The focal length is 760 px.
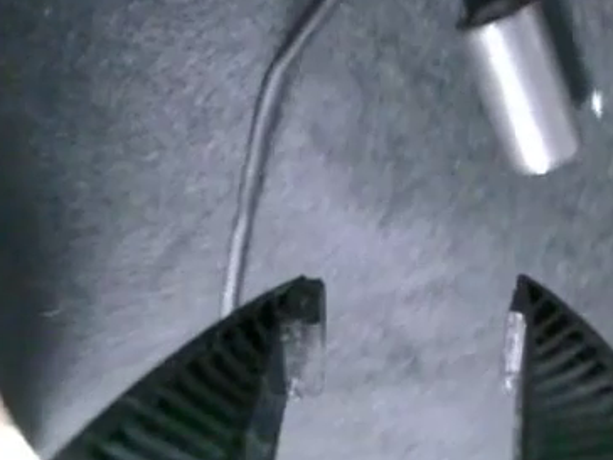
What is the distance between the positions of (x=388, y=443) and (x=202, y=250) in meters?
0.086

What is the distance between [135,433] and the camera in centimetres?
9.5

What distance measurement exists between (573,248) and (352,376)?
0.073 metres

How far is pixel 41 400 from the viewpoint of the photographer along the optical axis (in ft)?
0.769

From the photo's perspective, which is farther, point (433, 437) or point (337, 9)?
point (433, 437)

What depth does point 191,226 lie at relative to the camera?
204 mm

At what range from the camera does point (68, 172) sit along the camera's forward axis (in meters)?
0.197

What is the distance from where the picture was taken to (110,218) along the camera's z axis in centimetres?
20.3

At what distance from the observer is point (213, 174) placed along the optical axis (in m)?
0.196

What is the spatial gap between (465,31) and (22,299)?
0.455 feet

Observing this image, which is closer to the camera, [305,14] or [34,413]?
[305,14]

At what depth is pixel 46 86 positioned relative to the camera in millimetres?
186

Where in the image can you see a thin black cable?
(314, 21)

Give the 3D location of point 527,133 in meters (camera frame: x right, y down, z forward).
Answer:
(0.052, -0.022, 0.175)

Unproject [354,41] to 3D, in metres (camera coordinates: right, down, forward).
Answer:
(0.011, -0.044, 0.177)

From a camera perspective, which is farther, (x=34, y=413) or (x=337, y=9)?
(x=34, y=413)

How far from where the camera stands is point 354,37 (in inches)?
6.96

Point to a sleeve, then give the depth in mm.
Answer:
(522, 95), 170 mm

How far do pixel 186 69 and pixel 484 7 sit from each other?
7.2 centimetres
